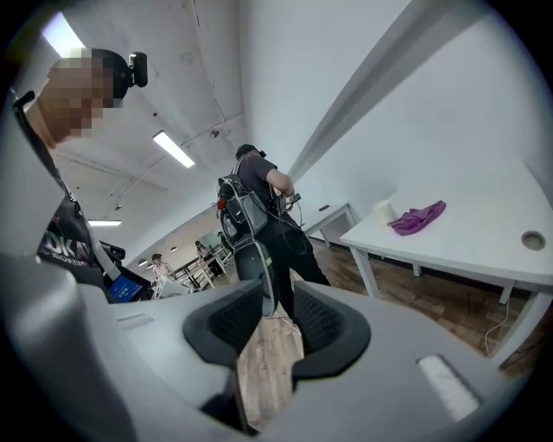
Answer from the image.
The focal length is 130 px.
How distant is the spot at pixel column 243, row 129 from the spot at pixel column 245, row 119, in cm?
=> 29.9 centimeters.
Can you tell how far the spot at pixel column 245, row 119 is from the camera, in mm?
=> 2352 millimeters.
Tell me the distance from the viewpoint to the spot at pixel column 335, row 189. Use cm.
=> 138.6 centimeters.
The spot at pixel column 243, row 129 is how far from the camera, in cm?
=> 262.3 centimeters.
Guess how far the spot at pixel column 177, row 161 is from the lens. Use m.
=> 2.554 meters.
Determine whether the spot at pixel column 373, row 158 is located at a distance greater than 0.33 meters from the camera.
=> Yes.
